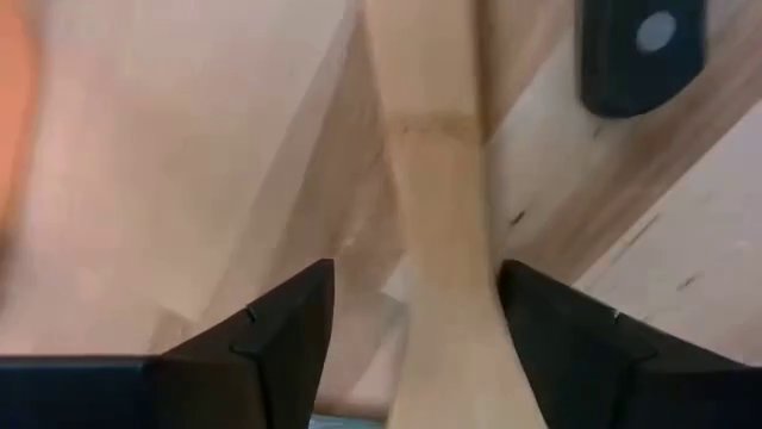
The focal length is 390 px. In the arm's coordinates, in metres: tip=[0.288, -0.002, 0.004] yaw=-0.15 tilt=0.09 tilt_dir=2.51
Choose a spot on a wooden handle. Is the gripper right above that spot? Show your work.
Wooden handle: pixel (464, 387)
Going straight down, the gripper lands at: (419, 284)
Error right in the image ~ 0.016 m
Error up in the image ~ -0.036 m
Image right, in the arm's axes = (cos(yaw), sin(yaw)) = (cos(-0.15), sin(-0.15)) = (0.989, -0.149)
Image up, in the arm's axes = (-sin(yaw), cos(yaw)) = (0.149, 0.989)
Move = error right * image right + error up * image up = 0.016 * (0.989, -0.149) + (-0.036) * (0.149, 0.989) = (0.010, -0.038) m
Goal = tip + move = (0.288, -0.002) + (0.010, -0.038) = (0.298, -0.040) m
Length of the move = sqrt(0.010**2 + (-0.038)**2) = 0.039 m
Lined up (within 0.02 m)? 0.039 >= 0.02, so no
